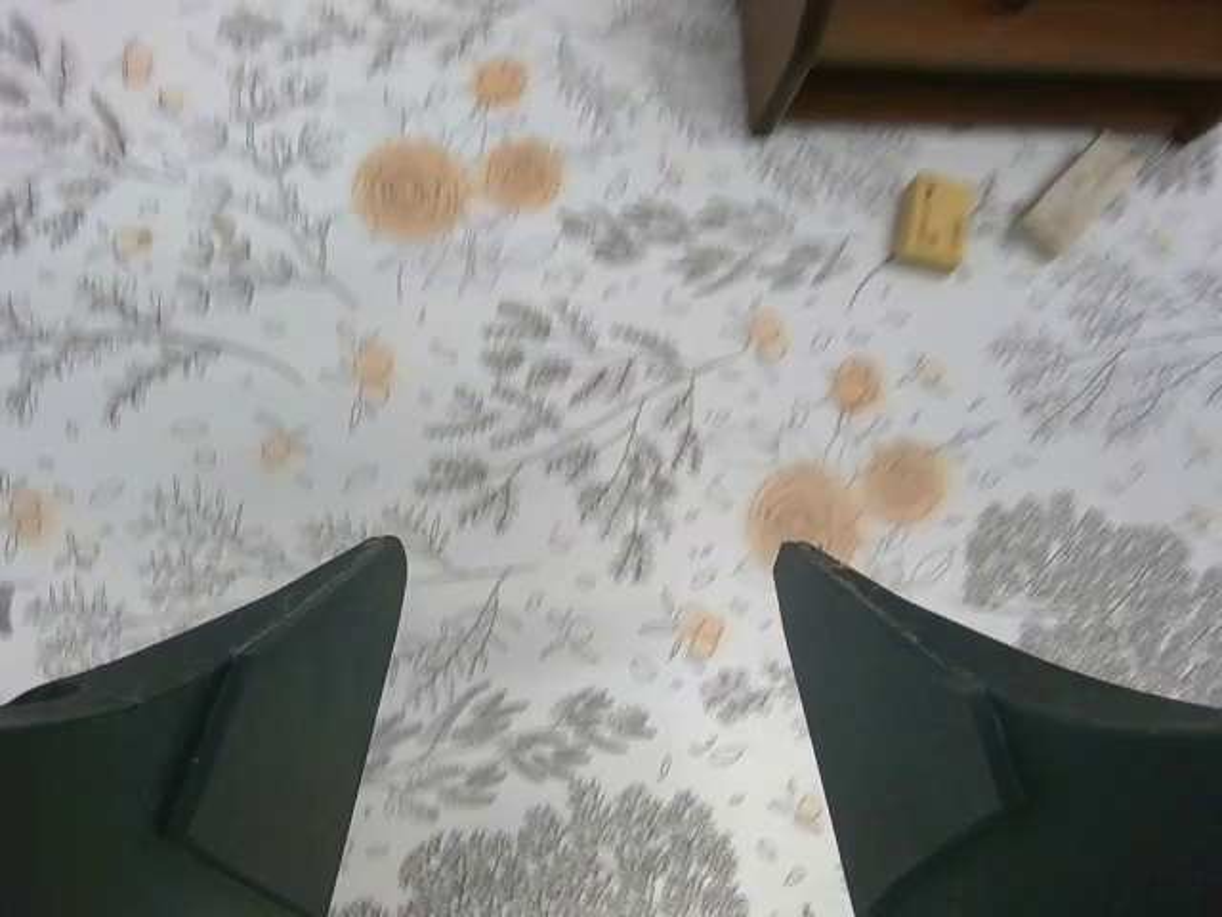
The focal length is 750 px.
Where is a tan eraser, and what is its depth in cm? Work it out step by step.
Location: (930, 237)
Opposite edges: (926, 267), (944, 177)
Span in the image = sqrt((944 - 926)^2 + (267 - 177)^2) = 92 px
Actual span ≈ 3.4 cm
Distance = focal length * actual span / span in the image = 750 * 3.4 / 92 = 27.7 cm
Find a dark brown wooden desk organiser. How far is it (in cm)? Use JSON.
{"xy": [1121, 65], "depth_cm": 25.3}
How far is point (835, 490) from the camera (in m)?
0.263
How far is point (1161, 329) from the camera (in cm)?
28.8
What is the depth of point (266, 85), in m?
0.269
